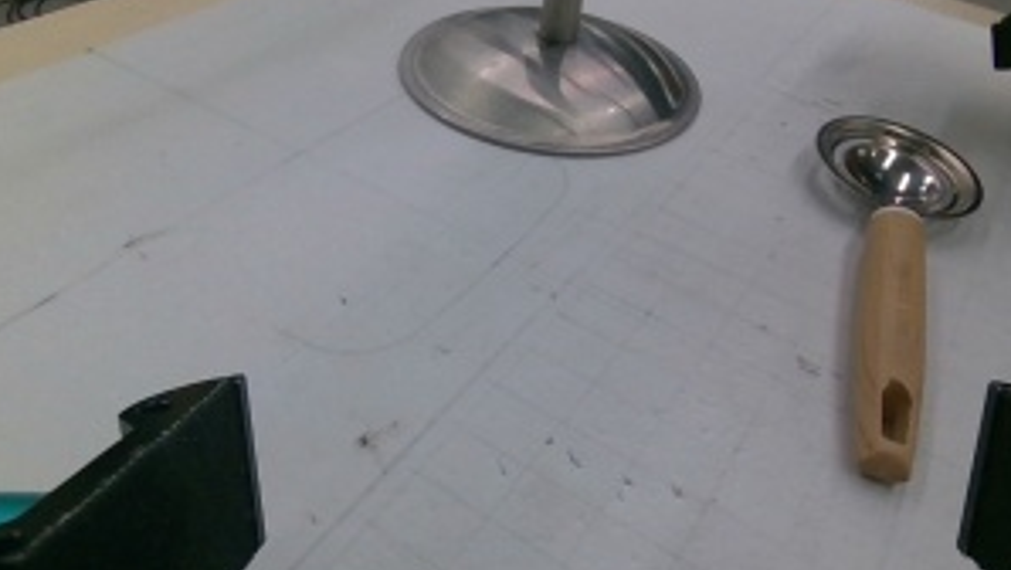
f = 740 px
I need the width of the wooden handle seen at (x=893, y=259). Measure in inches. 0.9 in
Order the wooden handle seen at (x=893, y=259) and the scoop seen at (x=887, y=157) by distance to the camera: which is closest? the wooden handle
